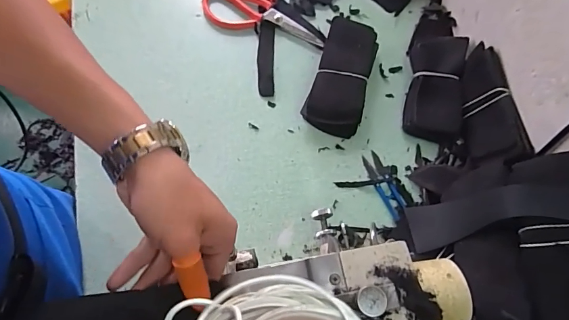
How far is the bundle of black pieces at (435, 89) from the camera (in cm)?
52.0
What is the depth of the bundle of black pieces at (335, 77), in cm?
53.3
